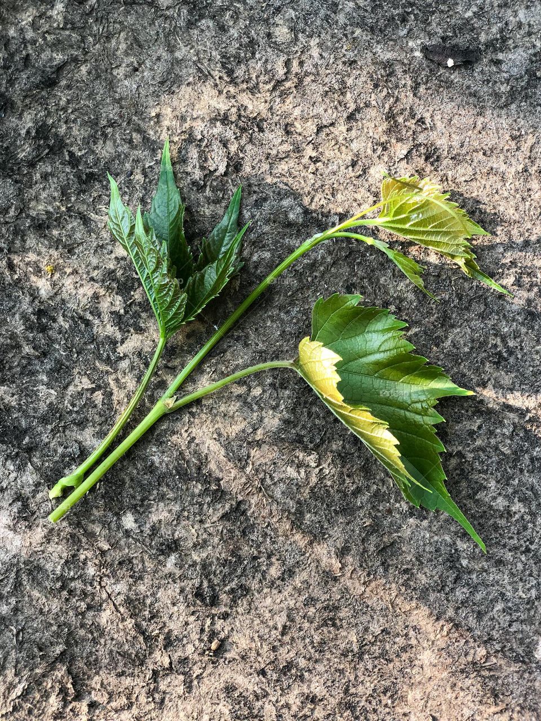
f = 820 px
In this photo, does the green stem at (202, 354) lie less than 43 centimeters from the point the shot was taken from? Return a boolean.
=> true
Estimate the camera's range to the dark green leaf at (149, 263). No need to be exact.
=> The dark green leaf at (149, 263) appears at a camera distance of 29 centimeters.
For this image, is the serrated leaf at (381, 394) less than 46 centimeters away from the camera? Return a boolean.
=> true
So how far away from us is the spot at (127, 516) in this picture? No need to be exact.
=> Relative to the camera, the spot at (127, 516) sits at a depth of 31 centimeters.
what depth is the spot at (482, 422) at
No need to be exact.
=> The distance between the lens and the spot at (482, 422) is 31 centimeters.
